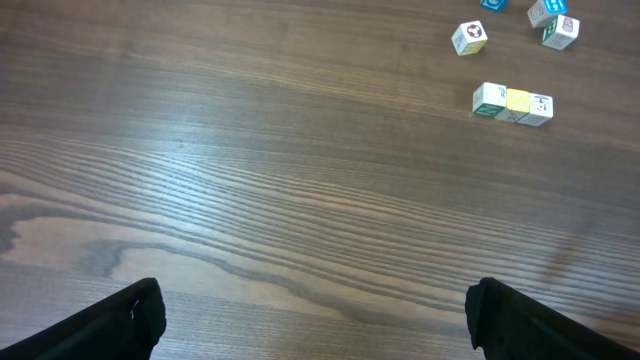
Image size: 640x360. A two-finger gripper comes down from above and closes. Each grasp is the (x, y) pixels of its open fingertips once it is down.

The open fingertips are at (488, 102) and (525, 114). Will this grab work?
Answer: No

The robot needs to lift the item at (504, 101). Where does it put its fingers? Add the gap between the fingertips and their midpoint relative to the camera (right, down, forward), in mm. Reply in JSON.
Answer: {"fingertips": [[473, 120], [479, 81]], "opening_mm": 61, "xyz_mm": [207, -107, 429]}

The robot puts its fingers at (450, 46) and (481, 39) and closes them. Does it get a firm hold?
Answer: Yes

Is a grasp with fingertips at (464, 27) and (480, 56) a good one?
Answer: Yes

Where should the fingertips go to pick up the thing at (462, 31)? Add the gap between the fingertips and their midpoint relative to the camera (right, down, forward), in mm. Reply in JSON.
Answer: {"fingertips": [[450, 23], [483, 62]], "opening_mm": 74, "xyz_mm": [204, -193, 451]}

